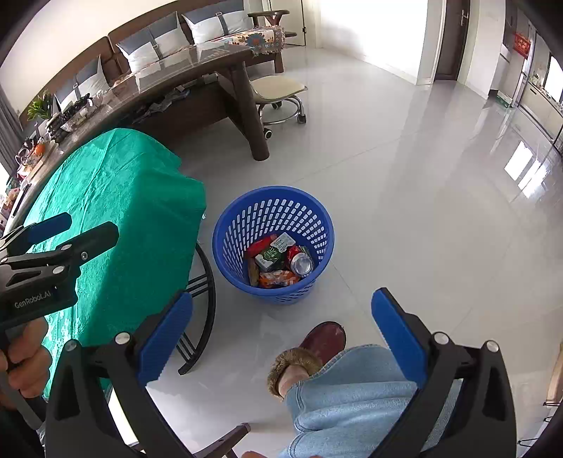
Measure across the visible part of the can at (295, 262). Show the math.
Physical span ≈ 5.9 cm
Edge pixels: (290, 269), (305, 253)
Span in the image = √((305 - 290)² + (269 - 253)²) = 22 px
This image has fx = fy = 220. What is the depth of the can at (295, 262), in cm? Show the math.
Depth = focal length · physical span / span in the image = 220 · 5.9 / 22 = 59.0 cm
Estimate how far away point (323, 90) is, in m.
1.253
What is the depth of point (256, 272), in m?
0.620
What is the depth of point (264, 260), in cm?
60.7
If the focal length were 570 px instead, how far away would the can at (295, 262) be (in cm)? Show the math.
Depth = focal length · physical span / span in the image = 570 · 5.9 / 22 = 152.9 cm
